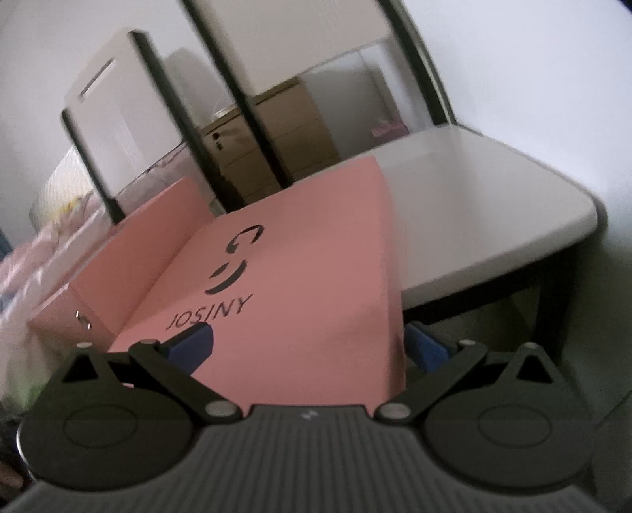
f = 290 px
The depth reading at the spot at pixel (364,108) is 125.8 cm.
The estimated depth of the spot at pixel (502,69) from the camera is 21.2 cm.
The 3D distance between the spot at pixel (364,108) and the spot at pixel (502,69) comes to 115.9 cm.
